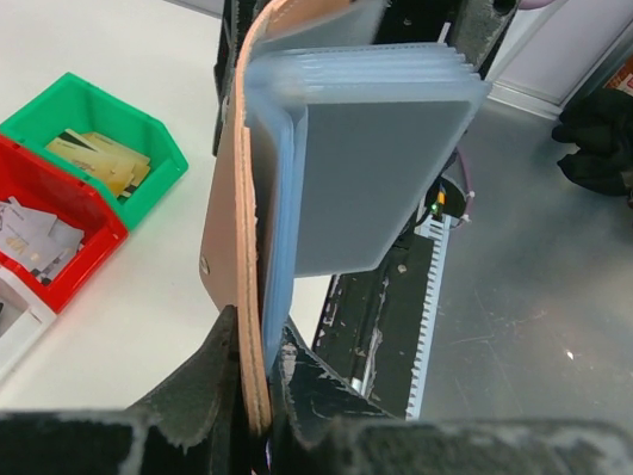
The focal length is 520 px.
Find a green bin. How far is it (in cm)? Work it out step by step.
Pixel: (76, 108)
Endpoints: (38, 95), (165, 192)
Size in pixels = sqrt((165 - 38)**2 + (192 - 95)**2) = 160 px
Actual size ~ 18.4 cm
Distance = focal length * actual size / size in pixels = 520 * 18.4 / 160 = 59.8 cm
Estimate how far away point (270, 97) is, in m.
0.116
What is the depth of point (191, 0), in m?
0.919
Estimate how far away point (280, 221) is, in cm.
10.5
